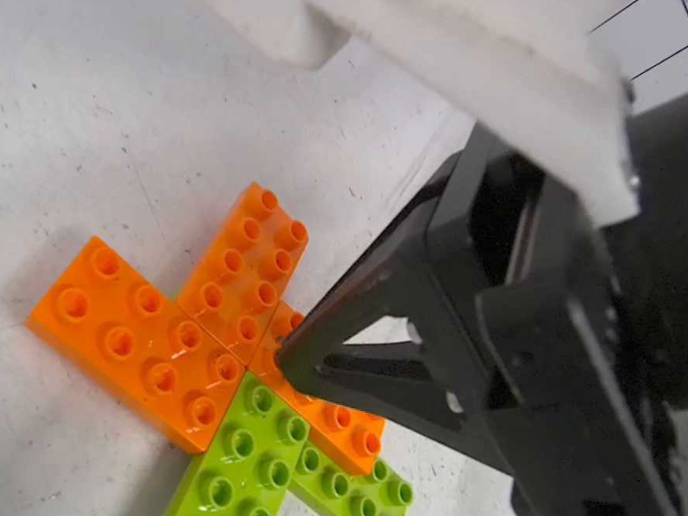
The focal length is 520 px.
<question>Estimate how far from the lens the point at (86,377) is. In centimetres, please. Return JSON.</question>
<answer>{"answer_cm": 14.4}</answer>
<question>I want to know how far the point at (7,209) is from the point at (209,375). In centimetres, please. Return JSON.</question>
<answer>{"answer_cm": 7.8}</answer>
<question>how much further back is the point at (351,481) compared to the point at (209,375)
In centimetres, please. Return JSON.</question>
<answer>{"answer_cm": 3.8}</answer>
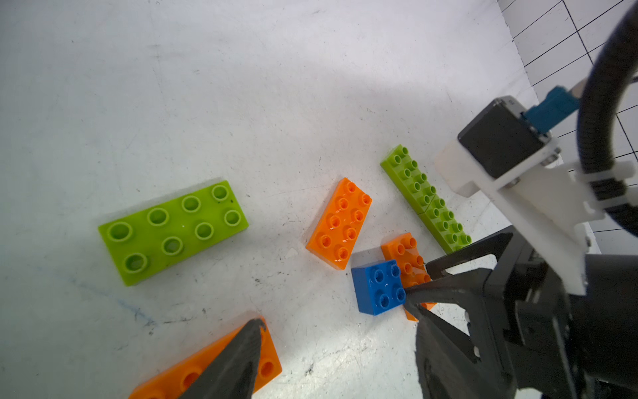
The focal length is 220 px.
<question>Estimate how far from the lens the point at (187,194) is. In centimetres, please. Return JSON.</question>
<answer>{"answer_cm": 13.7}</answer>
<question>I want to know how far the point at (387,267) is from the point at (126,145). In centimetres, please. Return JSON.</question>
<answer>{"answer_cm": 18.4}</answer>
